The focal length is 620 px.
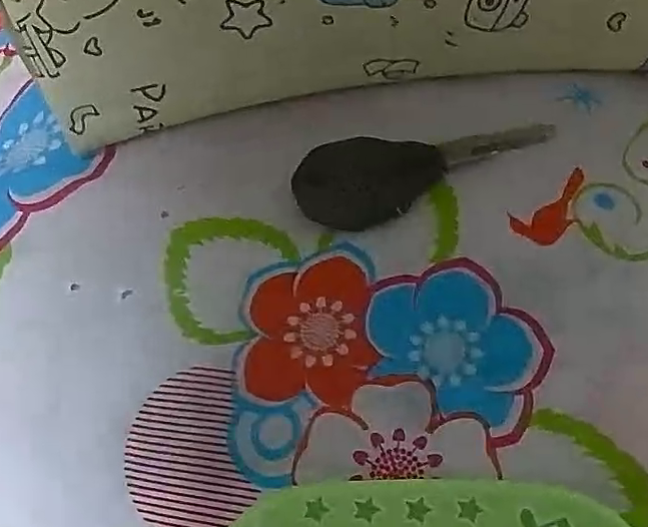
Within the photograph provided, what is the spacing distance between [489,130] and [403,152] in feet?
0.089

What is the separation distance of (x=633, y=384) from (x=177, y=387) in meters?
0.103

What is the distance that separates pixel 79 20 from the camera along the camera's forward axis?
0.151 meters

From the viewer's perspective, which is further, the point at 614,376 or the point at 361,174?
the point at 361,174

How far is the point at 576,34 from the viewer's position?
0.165 meters

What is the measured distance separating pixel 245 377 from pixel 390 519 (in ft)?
0.157

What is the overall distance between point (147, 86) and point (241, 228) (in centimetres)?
5.6

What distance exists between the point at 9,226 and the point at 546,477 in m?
0.174

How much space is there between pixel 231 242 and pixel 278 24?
0.061 m

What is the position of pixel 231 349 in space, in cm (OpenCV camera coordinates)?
(-2.1, 1.9, 14.1)

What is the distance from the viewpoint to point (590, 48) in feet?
0.554

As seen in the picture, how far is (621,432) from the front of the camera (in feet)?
0.375

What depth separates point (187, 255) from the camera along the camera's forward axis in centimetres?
16.0

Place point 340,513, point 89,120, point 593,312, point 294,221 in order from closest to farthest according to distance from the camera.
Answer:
point 340,513
point 593,312
point 294,221
point 89,120

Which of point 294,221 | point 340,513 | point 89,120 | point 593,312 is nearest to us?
point 340,513

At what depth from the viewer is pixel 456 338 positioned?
134 mm

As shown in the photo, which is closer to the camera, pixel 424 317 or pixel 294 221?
pixel 424 317

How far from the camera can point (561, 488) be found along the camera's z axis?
0.339 feet

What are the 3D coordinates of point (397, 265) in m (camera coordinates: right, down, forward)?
(0.017, 0.000, 0.147)

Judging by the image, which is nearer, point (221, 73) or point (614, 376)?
point (614, 376)

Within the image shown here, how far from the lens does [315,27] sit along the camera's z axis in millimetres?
163

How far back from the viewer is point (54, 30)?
152mm

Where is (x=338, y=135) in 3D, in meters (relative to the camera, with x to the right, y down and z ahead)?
(0.003, -0.038, 0.178)
